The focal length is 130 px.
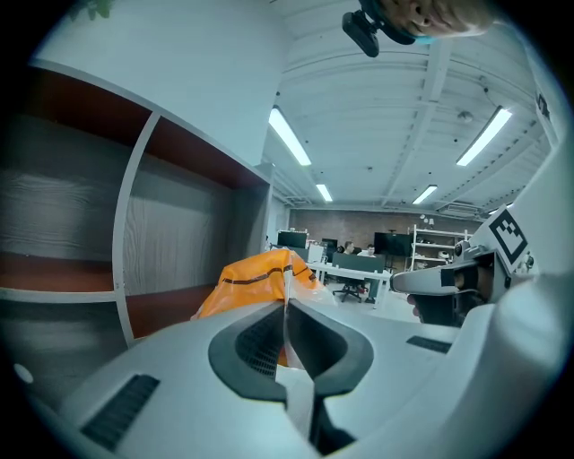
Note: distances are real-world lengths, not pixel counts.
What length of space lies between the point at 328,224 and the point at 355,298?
3.017 meters

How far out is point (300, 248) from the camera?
260.1cm

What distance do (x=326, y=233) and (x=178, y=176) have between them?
5.216m

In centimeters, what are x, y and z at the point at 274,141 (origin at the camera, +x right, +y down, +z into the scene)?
(-23.7, -170.6, 228.5)

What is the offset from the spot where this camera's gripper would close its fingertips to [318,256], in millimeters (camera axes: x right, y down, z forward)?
(595, 447, 2421)

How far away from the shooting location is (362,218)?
4.726 m

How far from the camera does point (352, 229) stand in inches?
190.27

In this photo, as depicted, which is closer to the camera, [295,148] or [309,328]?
[309,328]

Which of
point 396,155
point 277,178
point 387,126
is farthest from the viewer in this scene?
point 277,178

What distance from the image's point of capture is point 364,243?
4601mm

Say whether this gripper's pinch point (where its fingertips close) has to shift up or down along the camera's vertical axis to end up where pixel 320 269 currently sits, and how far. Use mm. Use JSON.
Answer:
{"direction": "down", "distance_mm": 624}

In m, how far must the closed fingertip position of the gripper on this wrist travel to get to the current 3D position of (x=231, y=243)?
0.276

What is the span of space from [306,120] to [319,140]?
52.3 centimetres

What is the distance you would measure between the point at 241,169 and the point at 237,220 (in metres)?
0.135

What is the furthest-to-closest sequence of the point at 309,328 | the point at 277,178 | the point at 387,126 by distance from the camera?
the point at 277,178, the point at 387,126, the point at 309,328

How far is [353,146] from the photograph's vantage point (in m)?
2.180

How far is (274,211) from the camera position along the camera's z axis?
5.169 meters

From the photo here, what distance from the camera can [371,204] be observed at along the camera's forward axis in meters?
4.577

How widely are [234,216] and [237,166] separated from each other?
14.4 cm

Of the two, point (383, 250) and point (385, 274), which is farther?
point (383, 250)

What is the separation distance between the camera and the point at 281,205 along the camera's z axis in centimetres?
532.0

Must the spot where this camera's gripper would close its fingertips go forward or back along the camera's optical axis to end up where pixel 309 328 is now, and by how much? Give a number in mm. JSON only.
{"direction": "back", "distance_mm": 33}

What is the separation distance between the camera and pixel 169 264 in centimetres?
23.6

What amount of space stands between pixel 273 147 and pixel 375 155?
2.110m

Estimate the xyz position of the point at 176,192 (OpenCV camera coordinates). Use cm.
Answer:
(-24.1, -8.4, 23.9)

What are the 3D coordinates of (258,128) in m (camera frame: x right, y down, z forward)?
(-0.113, -0.404, 0.452)

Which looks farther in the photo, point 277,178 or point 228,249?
point 277,178
